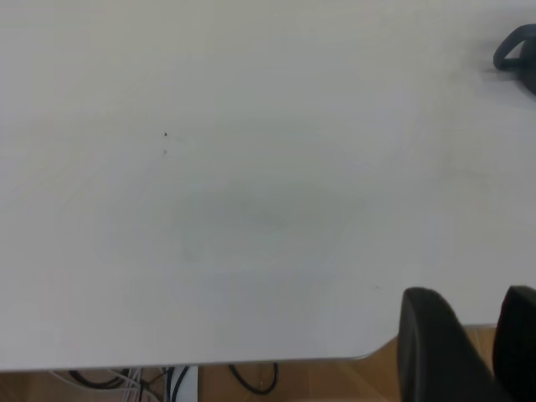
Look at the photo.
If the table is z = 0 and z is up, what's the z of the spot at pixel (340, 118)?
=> It's 0 millimeters up.
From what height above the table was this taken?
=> The camera is at 462 millimeters.
